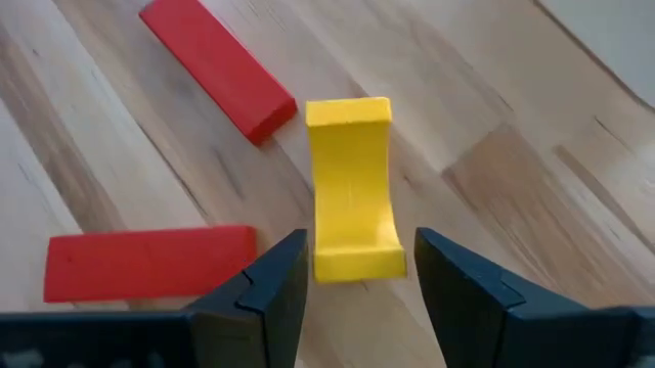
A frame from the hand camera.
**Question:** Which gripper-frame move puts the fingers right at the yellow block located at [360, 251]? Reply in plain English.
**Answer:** Reaching the yellow block located at [360, 251] means the fingers travel 0.002m to the left, 0.002m down and 0.003m back.

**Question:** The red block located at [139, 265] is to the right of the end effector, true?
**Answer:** no

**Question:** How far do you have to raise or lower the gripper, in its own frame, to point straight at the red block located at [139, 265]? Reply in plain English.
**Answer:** In the tool frame, the up-or-down offset from the tool line to the red block located at [139, 265] is 0.015m down.

